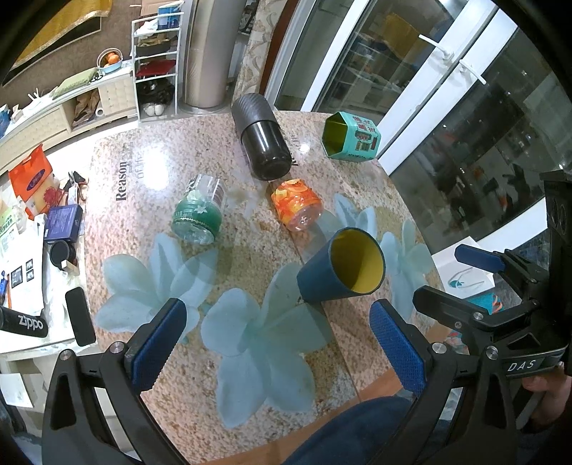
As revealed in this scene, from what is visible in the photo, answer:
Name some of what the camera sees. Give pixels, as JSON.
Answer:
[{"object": "cluttered white side table", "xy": [32, 250]}]

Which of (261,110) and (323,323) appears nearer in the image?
(323,323)

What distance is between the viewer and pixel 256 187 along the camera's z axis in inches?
14.26

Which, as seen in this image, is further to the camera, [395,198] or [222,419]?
[395,198]

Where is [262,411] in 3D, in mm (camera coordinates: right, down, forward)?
(-24, 229, 223)

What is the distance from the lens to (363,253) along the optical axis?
256 millimetres

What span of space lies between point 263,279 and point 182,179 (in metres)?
0.21

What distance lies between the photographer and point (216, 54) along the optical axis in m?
1.06

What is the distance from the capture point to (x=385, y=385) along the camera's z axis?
279 mm

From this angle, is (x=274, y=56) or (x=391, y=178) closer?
(x=391, y=178)

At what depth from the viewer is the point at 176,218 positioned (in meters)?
0.24

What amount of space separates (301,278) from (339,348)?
12.4 centimetres

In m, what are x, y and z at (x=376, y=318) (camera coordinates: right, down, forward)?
(0.050, 0.042, 0.101)

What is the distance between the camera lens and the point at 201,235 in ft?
0.87

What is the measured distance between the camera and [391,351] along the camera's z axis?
82 mm

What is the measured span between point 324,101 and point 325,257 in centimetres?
124.2

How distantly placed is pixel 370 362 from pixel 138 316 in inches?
13.67

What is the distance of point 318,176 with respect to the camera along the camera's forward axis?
41.7cm
